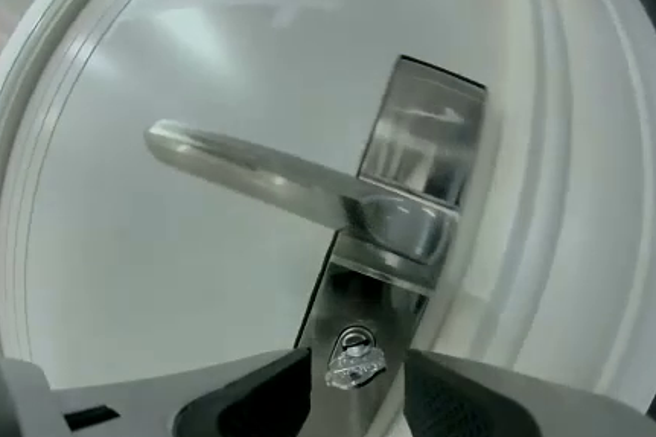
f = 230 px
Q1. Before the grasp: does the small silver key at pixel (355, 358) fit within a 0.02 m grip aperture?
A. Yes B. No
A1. B

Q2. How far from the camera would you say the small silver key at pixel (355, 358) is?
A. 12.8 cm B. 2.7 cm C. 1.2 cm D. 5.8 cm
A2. A

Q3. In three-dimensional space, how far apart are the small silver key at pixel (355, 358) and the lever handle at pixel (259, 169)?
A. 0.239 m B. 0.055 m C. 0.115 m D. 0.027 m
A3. C

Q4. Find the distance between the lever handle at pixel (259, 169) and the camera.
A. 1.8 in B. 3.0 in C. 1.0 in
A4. B

